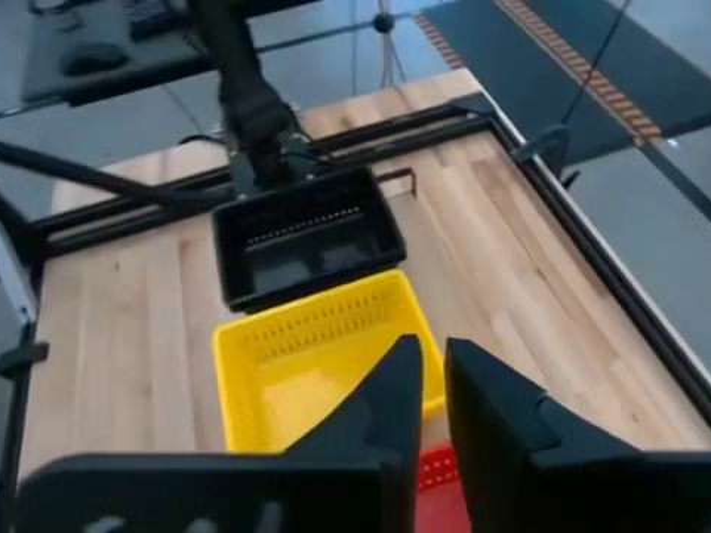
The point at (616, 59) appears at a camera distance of 2.26 metres.
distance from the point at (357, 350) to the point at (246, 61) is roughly 0.32 metres
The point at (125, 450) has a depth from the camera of 0.56 metres.
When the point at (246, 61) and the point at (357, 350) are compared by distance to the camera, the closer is the point at (357, 350).
